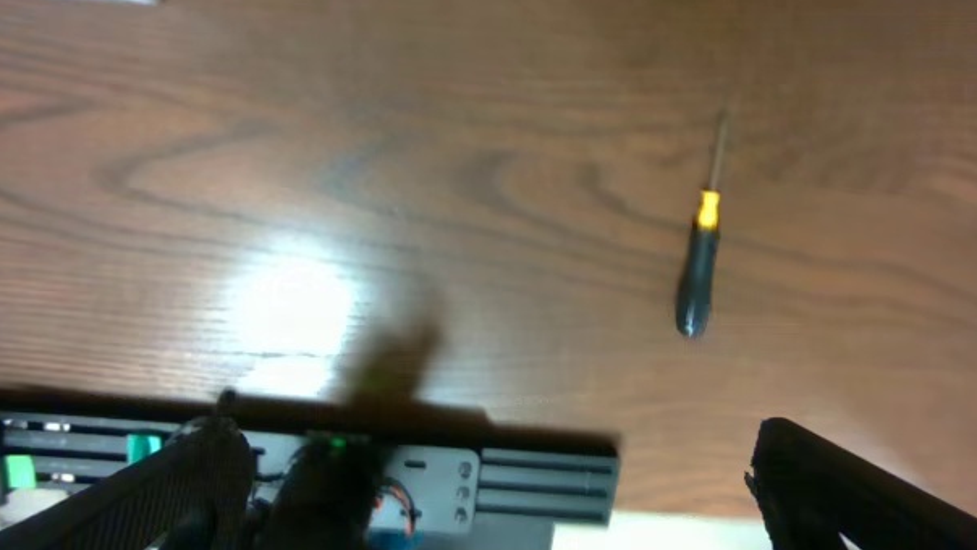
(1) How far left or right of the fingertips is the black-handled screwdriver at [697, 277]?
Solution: 133 mm to the right, more or less.
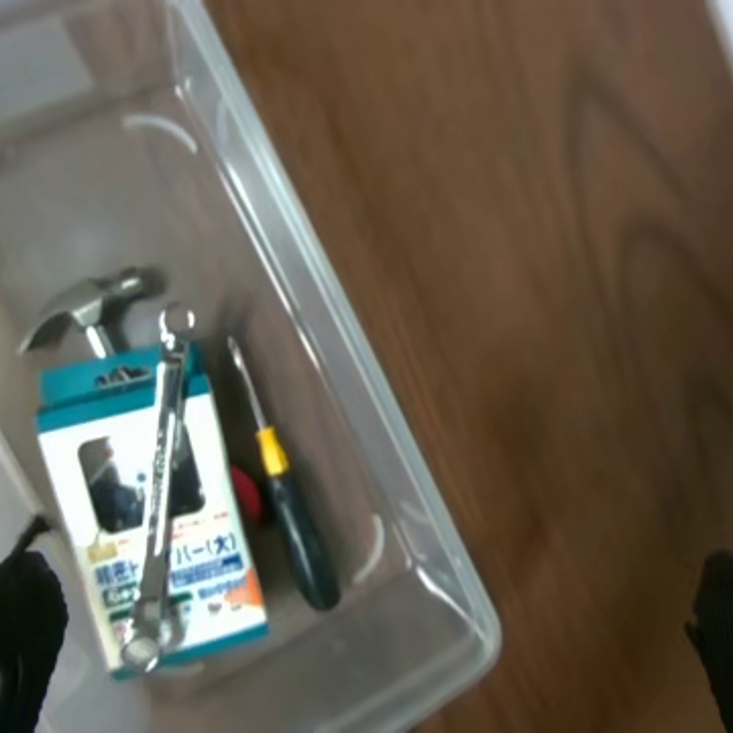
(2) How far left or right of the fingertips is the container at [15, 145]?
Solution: 180 mm to the left, more or less.
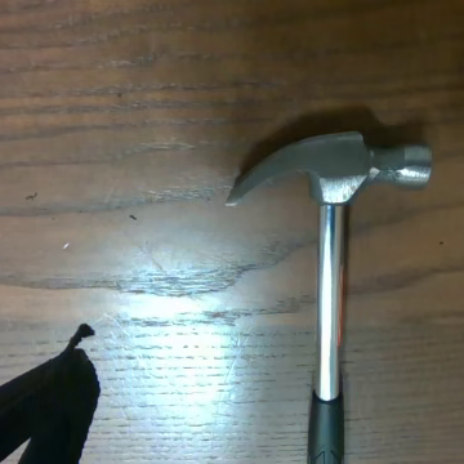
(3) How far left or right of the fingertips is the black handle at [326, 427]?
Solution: 14 mm to the right, more or less.
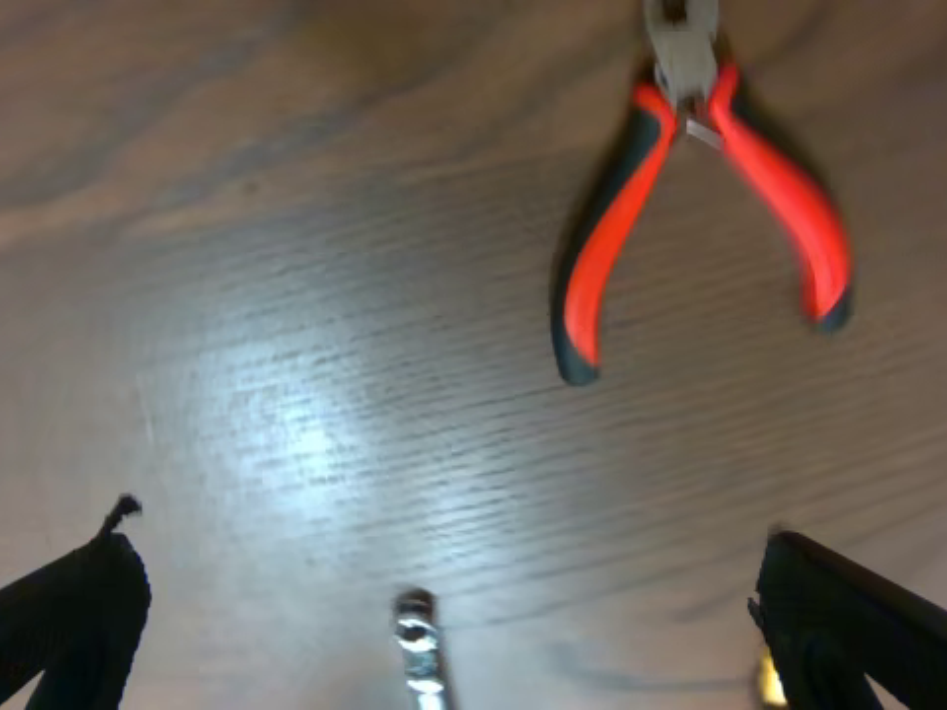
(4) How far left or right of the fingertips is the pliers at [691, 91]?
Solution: 58 mm to the right, more or less.
